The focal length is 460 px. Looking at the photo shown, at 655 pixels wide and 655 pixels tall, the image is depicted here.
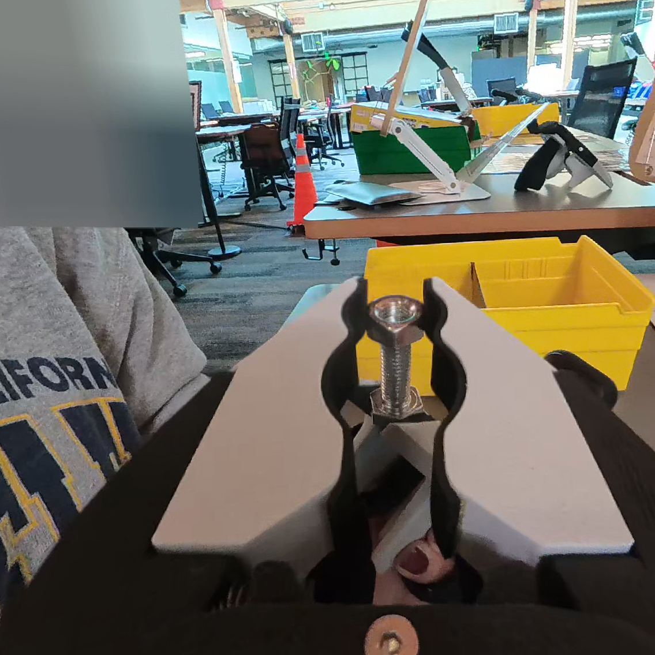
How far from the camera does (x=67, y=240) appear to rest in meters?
0.320

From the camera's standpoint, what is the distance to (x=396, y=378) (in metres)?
0.143

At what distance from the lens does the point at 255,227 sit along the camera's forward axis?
421.1 cm

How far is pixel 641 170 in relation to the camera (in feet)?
1.921

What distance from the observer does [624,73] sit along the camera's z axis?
1.863 m

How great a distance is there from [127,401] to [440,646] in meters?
0.348

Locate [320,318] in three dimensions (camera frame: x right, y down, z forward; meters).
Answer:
(-0.001, -0.002, 0.114)

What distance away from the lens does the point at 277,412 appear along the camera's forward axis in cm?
8.8

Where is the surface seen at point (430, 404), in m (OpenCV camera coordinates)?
(0.106, 0.077, 0.453)

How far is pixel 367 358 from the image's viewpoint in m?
0.458

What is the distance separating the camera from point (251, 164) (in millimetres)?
4790

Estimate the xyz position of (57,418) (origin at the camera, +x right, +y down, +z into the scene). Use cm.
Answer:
(-13.1, 4.6, 25.7)

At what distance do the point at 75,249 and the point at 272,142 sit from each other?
4.600 m

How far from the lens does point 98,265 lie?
1.092 feet
